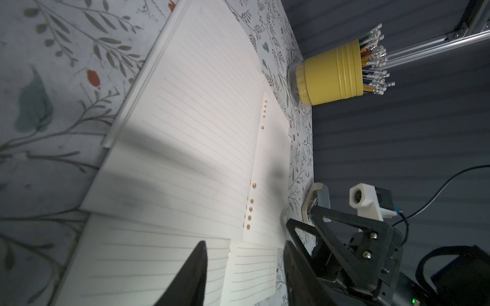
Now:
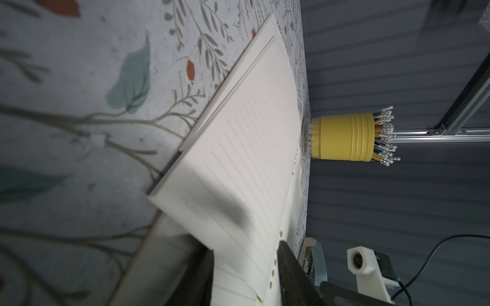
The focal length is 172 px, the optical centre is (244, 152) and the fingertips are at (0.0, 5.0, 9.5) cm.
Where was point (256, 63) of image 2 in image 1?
[171, 37]
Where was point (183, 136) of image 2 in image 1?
[104, 133]
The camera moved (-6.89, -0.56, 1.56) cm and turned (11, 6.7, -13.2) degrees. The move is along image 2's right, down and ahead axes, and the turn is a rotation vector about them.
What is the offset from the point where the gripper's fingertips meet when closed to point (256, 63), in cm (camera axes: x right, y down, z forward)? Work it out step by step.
Match in image 1: (171, 37)
Lens distortion: small
With the camera's turn undone = (171, 37) rotated by (-11, -6.7, 13.2) degrees = (179, 61)
Parallax in x = 179 - 256 = -77 px
Pixels from centre = 179 - 244 = -65 px
Depth = (focal length * move right - pixels from centre * move ahead) / parallax = (172 * (-6.89) - (-65) * 1.56) / (-77) = (-1185.08 - (-101.4)) / (-77) = -1083.68 / (-77) = 14.1 cm
Right of the camera ≈ 0.9 cm
Down from the camera ≈ -6.9 cm
From the fingertips = (right, down, depth) - fingertips = (0.9, -6.9, 14.1) - (0.0, 5.0, 9.5) = (0.9, -11.9, 4.6) cm
Between the fingers? no
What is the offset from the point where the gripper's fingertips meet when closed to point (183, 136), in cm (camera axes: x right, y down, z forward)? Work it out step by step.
Match in image 1: (104, 133)
Lens distortion: small
With the camera's turn undone = (104, 133) rotated by (-11, -6.7, 13.2) degrees = (76, 129)
Parallax in x = 76 - 183 = -107 px
Pixels from centre = 76 - 244 = -168 px
Depth = (focal length * move right - pixels from centre * move ahead) / parallax = (172 * (-6.89) - (-168) * 1.56) / (-107) = (-1185.08 - (-262.08)) / (-107) = -923 / (-107) = 8.6 cm
Right of the camera = (x - centre x) * depth / focal length = (183 - 244) * 8.6 / 172 = -3.1 cm
Down from the camera = (y - centre y) * depth / focal length = (136 - 152) * 8.6 / 172 = -0.8 cm
From the fingertips = (right, down, depth) - fingertips = (-3.1, -0.8, 8.6) - (0.0, 5.0, 9.5) = (-3.1, -5.8, -0.9) cm
Between the fingers? no
